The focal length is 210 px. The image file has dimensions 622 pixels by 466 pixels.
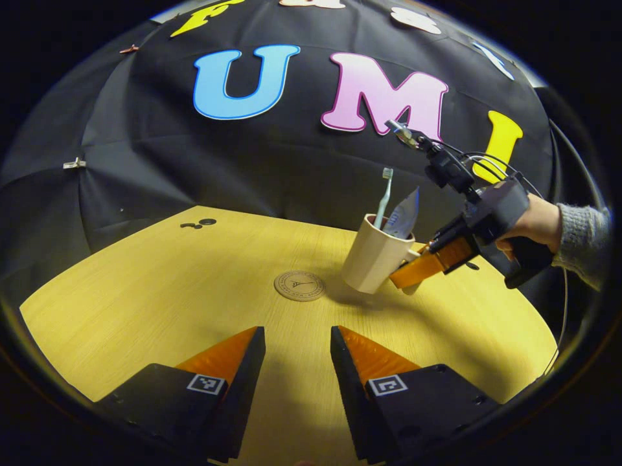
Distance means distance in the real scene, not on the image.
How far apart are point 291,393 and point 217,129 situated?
692mm

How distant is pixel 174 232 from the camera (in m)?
0.473

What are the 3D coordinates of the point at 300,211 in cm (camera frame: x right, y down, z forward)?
(-3.2, -7.9, 65.6)

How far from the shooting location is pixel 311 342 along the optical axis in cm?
23.7

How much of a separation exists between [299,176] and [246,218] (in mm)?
226

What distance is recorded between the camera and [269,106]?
1.497 feet

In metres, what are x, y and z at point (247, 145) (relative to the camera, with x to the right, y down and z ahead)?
(-0.182, -0.291, 0.534)

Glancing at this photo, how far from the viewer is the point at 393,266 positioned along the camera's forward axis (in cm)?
26.9

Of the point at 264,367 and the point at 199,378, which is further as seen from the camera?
the point at 264,367

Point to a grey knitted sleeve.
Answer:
[582,239]

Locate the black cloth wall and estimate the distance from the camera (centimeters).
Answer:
[177, 162], 55.3 centimeters

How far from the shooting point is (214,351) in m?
0.098

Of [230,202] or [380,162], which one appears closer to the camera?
[380,162]

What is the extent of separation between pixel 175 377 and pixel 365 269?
0.261 metres

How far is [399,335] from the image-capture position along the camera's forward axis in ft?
0.834

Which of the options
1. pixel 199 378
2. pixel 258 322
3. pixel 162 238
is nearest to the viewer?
pixel 199 378

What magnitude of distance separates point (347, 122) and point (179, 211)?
0.653 metres

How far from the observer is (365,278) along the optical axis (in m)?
0.281

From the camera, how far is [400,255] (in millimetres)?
260

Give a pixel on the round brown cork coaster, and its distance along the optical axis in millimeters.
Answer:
(300, 285), 358 millimeters
